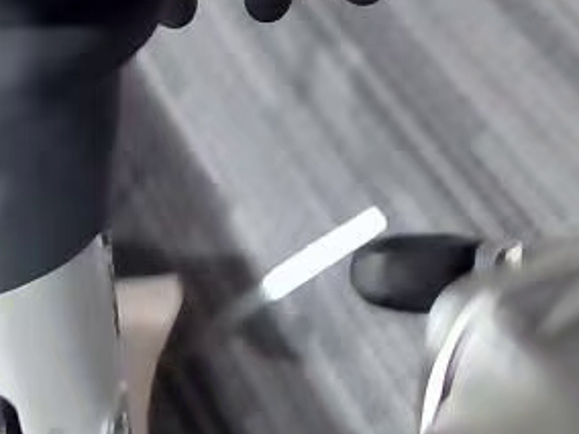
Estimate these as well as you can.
Need depth of the point at (x=80, y=300) from the camera. I need it in centimeters. Answer: The point at (x=80, y=300) lies at roughly 7.1 cm from the camera.
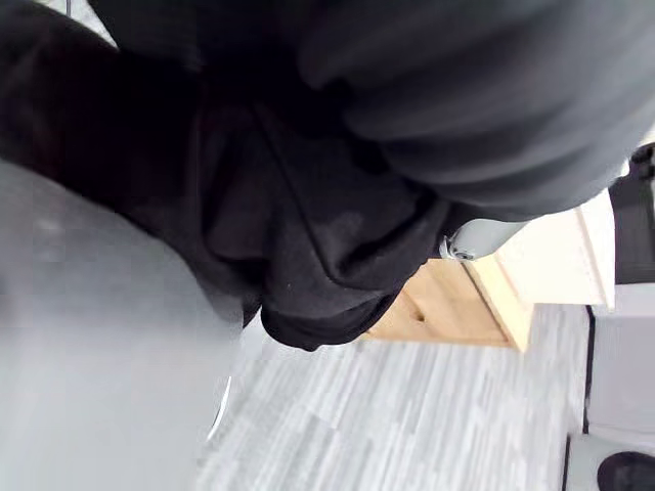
Need depth of the point at (x=39, y=205) from the camera. I need it in centimeters. Answer: The point at (x=39, y=205) lies at roughly 8.8 cm from the camera.
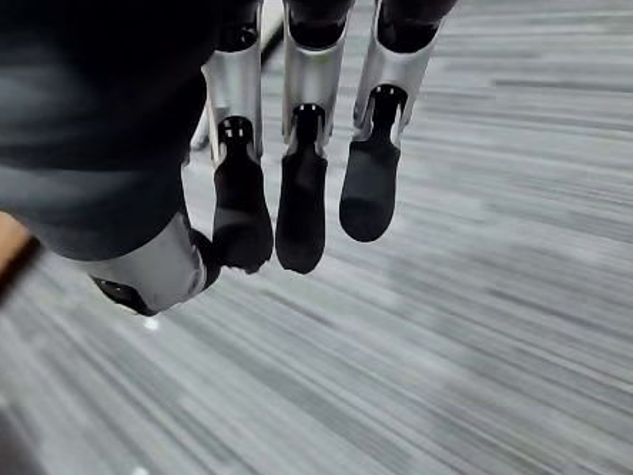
Need depth of the point at (x=438, y=140) from the camera. I need it in centimeters. Answer: The point at (x=438, y=140) lies at roughly 76.4 cm from the camera.
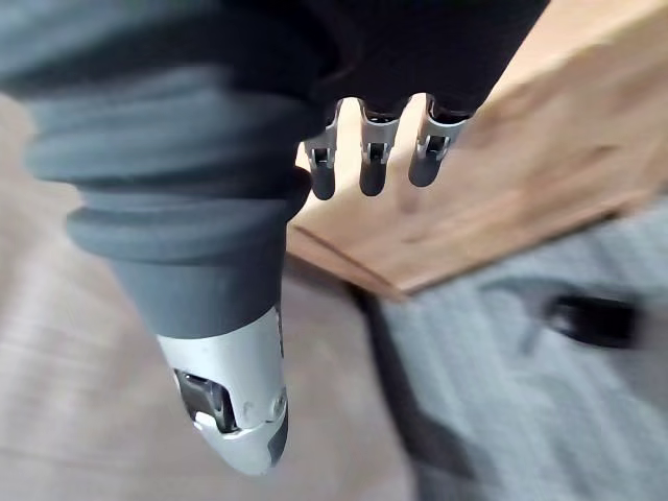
Need depth of the point at (x=470, y=80) from the camera. I need it in centimeters. Answer: The point at (x=470, y=80) lies at roughly 7.1 cm from the camera.
